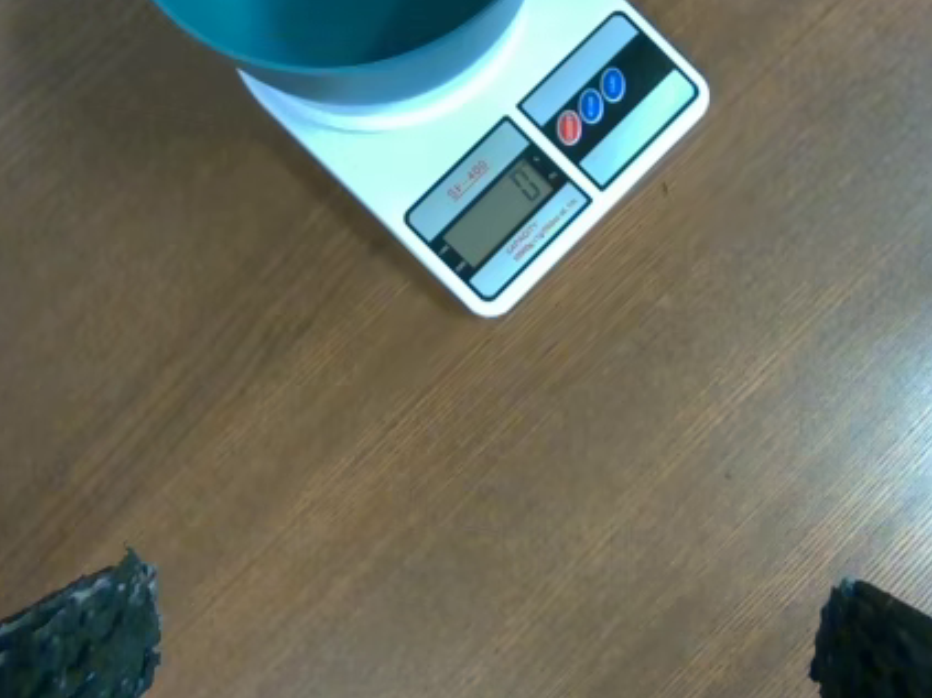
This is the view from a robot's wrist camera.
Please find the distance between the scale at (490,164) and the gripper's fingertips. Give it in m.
0.261 meters

